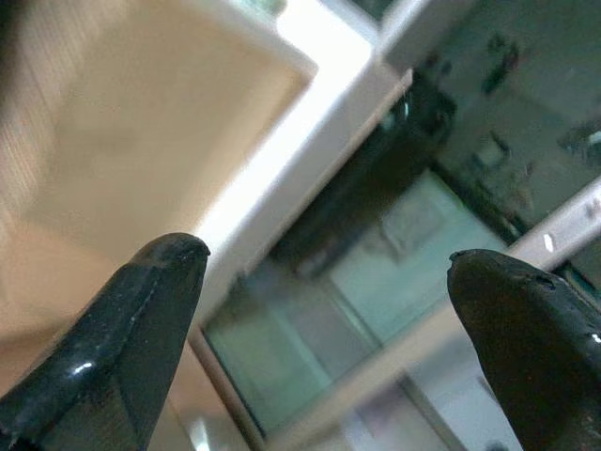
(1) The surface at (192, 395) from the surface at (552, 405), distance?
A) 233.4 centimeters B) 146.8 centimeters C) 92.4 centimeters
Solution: C
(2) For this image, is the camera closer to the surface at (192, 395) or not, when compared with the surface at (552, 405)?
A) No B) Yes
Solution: A
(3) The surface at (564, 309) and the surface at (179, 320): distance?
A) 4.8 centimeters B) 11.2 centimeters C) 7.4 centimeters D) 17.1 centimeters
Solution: C
